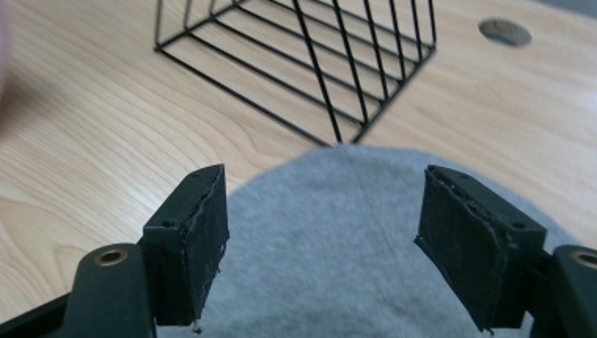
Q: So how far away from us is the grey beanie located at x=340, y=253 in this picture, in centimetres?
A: 18.9 cm.
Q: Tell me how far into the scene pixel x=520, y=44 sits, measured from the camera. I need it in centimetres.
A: 32.2 cm.
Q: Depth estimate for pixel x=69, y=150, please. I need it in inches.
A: 8.8 in.
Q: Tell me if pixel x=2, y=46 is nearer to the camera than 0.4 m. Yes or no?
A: Yes.
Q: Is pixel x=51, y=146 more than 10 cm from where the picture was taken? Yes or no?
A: Yes.
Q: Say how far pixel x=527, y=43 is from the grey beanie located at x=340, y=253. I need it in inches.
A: 11.4 in.
